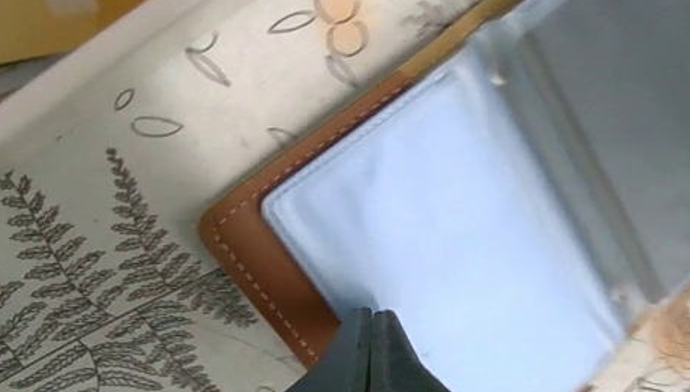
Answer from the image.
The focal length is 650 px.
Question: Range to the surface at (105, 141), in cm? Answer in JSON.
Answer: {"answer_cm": 13.6}

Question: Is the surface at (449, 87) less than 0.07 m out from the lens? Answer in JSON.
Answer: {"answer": false}

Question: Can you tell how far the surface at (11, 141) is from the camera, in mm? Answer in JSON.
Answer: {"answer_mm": 126}

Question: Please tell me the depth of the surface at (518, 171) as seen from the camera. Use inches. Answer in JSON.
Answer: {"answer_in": 6.1}

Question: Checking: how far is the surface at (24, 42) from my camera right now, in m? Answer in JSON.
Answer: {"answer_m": 0.107}

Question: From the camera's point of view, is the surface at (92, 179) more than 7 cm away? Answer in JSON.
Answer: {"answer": true}

